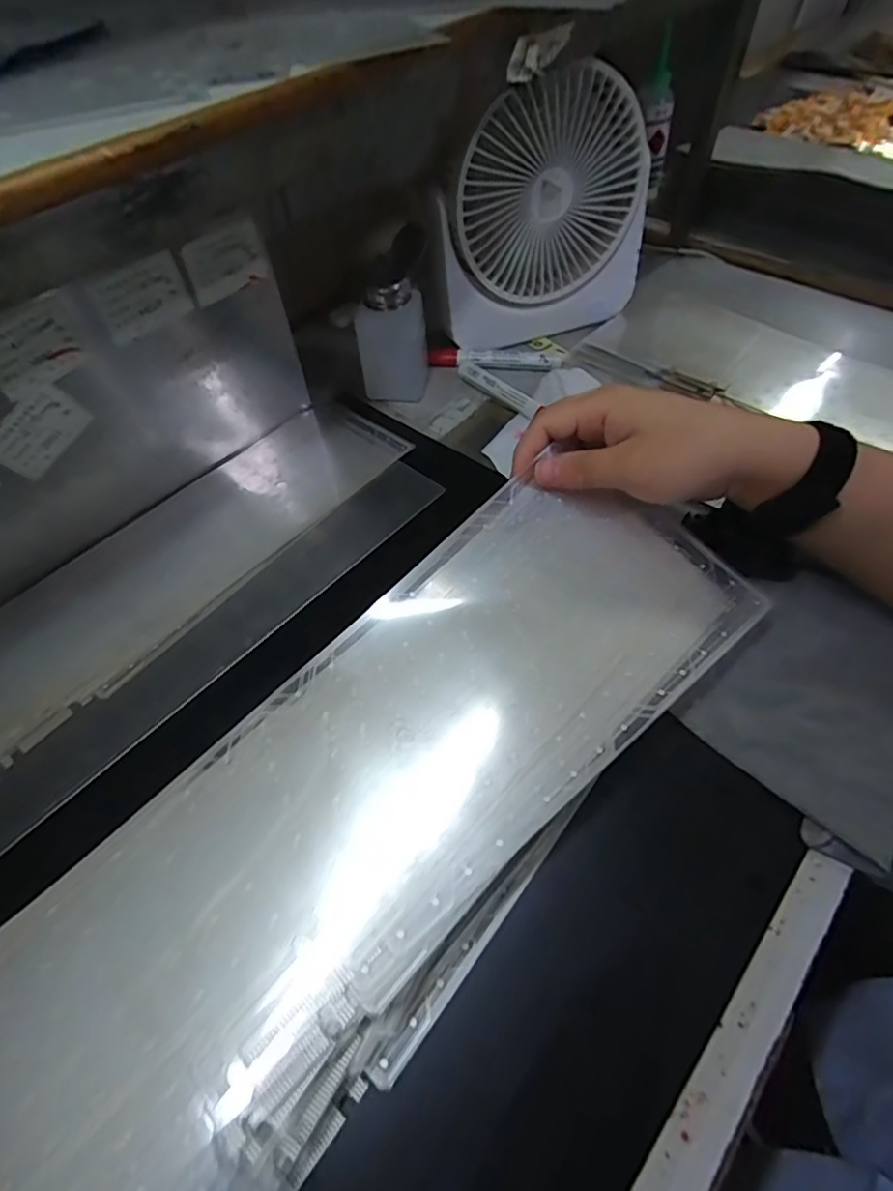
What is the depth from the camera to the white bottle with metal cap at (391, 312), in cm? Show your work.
Edge pixels: (403, 225), (408, 402)
Actual span across the line of sight ≈ 15.1 cm
Span in pixels = sqrt((408 - 403)^2 + (402 - 225)^2) = 177 px
Focal length ≈ 560 px
Distance = focal length * actual span / span in pixels = 560 * 15.1 / 177 = 47.8 cm
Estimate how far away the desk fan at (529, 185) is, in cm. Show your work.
Edge pixels: (545, 72), (545, 337)
Actual span across the line of sight ≈ 23.3 cm
Span in pixels = 337 - 72 = 265 px
Distance = focal length * actual span / span in pixels = 560 * 23.3 / 265 = 49.2 cm
